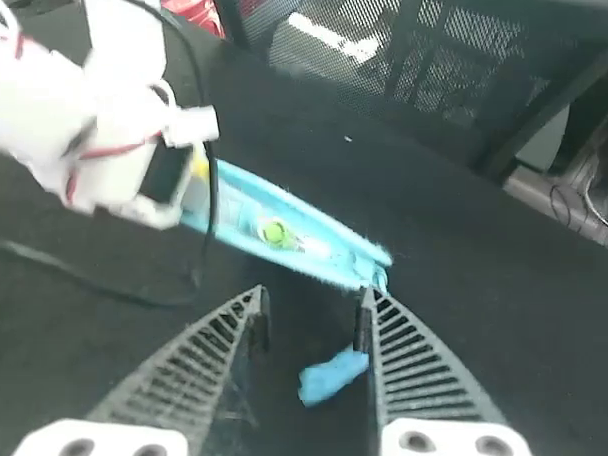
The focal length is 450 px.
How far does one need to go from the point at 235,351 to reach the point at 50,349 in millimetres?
279

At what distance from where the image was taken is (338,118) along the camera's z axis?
1.598 feet

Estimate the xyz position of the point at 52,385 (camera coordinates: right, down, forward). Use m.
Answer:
(-0.169, 0.106, 0.309)

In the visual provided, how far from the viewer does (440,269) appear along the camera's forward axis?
387 millimetres

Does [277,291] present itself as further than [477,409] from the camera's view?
Yes

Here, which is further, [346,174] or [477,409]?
[346,174]

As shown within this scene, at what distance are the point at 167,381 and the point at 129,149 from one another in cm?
10.7

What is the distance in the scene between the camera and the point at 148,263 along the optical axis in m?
0.367

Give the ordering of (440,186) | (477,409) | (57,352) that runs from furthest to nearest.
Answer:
(440,186)
(57,352)
(477,409)

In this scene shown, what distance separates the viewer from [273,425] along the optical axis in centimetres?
30.7

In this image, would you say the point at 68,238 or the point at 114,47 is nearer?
the point at 114,47

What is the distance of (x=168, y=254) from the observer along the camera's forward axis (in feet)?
1.227

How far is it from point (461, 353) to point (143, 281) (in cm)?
25.4

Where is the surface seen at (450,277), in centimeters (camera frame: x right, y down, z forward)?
(12.5, 4.2, 38.4)

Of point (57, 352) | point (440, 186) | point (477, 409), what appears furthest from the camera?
point (440, 186)

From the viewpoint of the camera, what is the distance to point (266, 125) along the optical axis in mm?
472

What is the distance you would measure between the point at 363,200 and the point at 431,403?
0.344 m

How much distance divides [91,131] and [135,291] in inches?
8.44

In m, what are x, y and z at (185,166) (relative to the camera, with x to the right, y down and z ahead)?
(-0.050, -0.026, 0.192)

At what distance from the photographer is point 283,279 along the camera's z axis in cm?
37.0

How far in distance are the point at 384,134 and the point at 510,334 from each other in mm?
235

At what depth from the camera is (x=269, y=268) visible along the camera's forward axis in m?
0.374

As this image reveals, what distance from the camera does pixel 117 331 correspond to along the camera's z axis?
334 mm
